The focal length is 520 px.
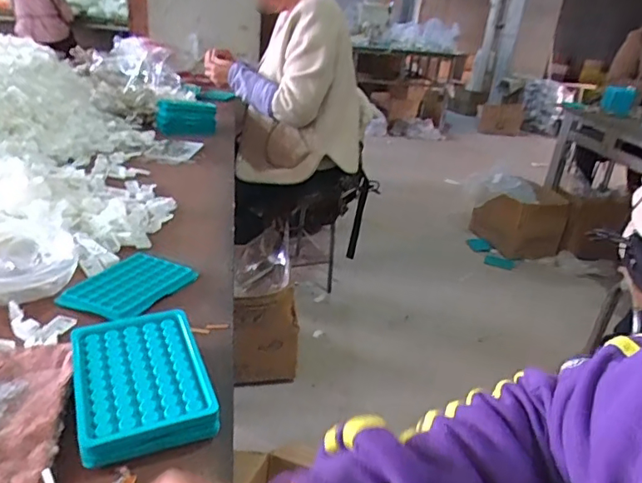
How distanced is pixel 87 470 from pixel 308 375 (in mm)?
1290

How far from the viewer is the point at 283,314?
1.453m

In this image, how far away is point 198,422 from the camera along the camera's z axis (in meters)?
0.384

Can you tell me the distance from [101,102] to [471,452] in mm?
1230

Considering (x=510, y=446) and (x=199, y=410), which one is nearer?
(x=510, y=446)

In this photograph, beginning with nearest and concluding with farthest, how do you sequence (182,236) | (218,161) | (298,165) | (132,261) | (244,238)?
(132,261), (182,236), (218,161), (298,165), (244,238)

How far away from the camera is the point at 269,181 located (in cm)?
170.3

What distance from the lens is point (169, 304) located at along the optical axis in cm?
58.5

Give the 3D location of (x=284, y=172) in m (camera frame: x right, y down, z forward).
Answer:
(-0.116, -0.219, 1.673)

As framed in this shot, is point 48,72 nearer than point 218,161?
No

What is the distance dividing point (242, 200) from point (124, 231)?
1126 mm

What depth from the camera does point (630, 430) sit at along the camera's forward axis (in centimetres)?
24.4

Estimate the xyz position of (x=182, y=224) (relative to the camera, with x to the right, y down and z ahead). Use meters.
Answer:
(-0.202, -0.025, 0.765)

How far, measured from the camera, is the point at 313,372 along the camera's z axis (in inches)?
64.61

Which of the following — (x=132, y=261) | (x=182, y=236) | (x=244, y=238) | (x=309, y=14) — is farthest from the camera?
(x=244, y=238)

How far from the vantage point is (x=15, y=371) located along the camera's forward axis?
1.445 feet

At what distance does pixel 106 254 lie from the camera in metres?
0.641

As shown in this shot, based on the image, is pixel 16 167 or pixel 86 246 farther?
pixel 16 167

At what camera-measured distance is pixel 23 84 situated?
1.081m

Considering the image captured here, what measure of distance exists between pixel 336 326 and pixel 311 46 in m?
0.965

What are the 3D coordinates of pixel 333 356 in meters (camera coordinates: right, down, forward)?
(0.043, 0.380, 1.727)

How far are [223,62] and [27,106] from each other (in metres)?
0.700

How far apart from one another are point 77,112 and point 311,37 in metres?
0.607
